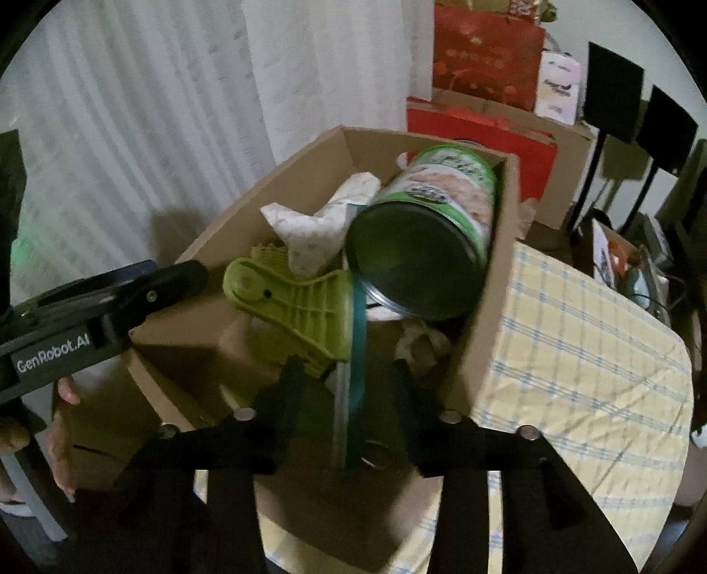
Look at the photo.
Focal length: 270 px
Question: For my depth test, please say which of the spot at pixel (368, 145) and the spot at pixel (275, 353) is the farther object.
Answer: the spot at pixel (368, 145)

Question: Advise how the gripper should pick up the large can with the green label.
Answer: Grip firmly around its sides and lift slowly.

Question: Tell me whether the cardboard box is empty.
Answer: No, it isn't.

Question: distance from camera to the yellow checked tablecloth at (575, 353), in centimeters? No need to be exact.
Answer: 19 centimetres

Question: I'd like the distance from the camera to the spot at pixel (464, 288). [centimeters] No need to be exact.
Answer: 16 centimetres

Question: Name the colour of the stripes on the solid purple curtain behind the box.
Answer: The curtain isn't purple; it is a whitish, pale grey colour.

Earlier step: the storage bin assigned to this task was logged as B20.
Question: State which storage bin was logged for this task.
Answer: B20

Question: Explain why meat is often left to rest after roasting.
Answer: Resting helps the meat keep more of its juices when it is cut.

